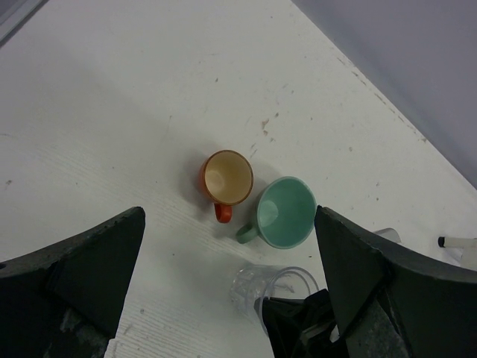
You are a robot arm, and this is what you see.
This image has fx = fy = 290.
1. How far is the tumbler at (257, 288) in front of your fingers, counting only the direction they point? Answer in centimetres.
5.0
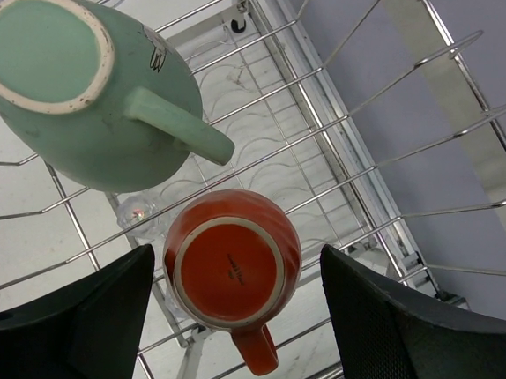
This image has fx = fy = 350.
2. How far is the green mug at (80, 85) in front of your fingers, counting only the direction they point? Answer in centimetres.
2.3
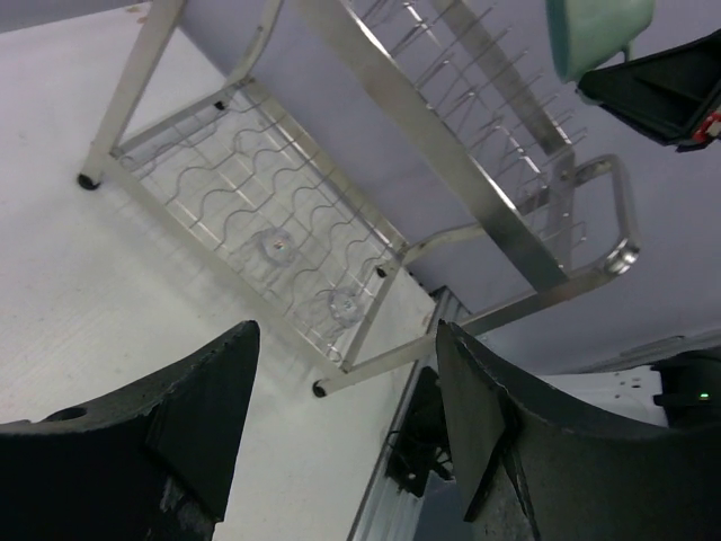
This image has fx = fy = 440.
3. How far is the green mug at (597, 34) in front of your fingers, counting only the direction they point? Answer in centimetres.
24.7
